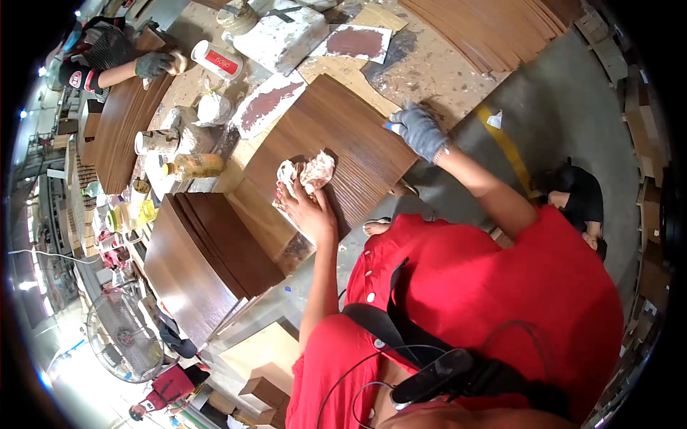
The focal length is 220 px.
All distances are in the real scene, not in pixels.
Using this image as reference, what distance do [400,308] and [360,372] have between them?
79 mm

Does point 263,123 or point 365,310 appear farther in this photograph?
point 263,123

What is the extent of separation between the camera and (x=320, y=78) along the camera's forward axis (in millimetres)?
466

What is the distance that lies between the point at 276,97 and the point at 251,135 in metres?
0.124

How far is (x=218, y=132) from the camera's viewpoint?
1.846ft

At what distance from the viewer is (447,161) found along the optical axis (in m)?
0.349

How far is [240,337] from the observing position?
74.17 inches

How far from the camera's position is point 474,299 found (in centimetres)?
15.4

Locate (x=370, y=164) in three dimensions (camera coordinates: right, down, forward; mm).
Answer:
(61, -119, 481)

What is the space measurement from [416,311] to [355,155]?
378 millimetres

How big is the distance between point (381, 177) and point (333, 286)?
26.0 centimetres

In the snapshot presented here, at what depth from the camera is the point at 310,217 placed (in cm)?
47.9

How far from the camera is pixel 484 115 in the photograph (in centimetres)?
118.2

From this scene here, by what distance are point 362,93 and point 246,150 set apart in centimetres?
34.6

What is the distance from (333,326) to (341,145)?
0.381m

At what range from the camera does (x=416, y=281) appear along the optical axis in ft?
0.668

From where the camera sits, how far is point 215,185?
0.600 metres

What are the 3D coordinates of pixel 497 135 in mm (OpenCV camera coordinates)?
(1074, -571, 1182)

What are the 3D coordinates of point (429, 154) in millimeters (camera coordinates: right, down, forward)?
(149, -109, 350)
